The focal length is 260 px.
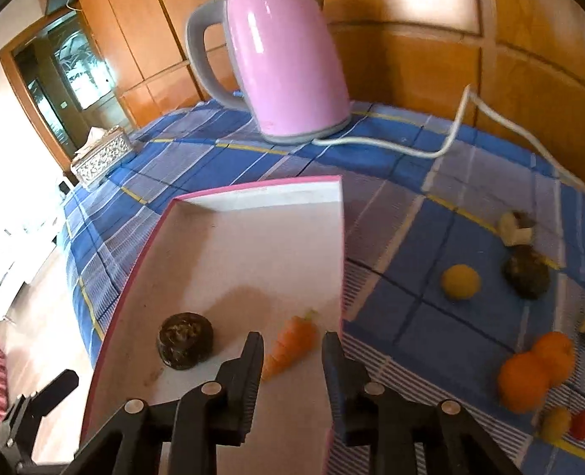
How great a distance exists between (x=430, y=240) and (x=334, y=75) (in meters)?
0.242

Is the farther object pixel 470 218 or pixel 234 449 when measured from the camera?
pixel 470 218

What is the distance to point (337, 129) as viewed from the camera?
0.336 metres

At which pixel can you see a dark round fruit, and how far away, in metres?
(186, 341), 0.155 metres

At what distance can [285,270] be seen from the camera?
8.06 inches

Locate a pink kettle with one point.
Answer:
(281, 61)

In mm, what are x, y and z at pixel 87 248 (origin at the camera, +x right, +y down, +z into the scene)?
(-338, 6, 330)

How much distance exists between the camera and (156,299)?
216 mm

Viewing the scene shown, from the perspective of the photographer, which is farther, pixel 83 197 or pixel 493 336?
pixel 83 197

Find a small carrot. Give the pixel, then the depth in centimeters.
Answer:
(292, 347), 14.6 centimeters

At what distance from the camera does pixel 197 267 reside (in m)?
0.230

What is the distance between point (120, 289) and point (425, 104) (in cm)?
51.6

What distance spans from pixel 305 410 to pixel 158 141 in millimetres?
672

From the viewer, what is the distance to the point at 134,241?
0.296 m

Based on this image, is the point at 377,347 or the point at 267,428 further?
the point at 377,347

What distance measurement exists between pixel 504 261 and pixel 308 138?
276mm

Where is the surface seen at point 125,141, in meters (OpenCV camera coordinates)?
(-0.422, -0.260, 0.531)

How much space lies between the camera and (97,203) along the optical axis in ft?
1.452

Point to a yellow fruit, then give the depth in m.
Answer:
[461, 282], 0.152 m

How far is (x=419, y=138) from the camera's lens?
30.2cm

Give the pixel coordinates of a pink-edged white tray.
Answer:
[337,238]

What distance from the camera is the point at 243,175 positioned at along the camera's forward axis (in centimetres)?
32.3
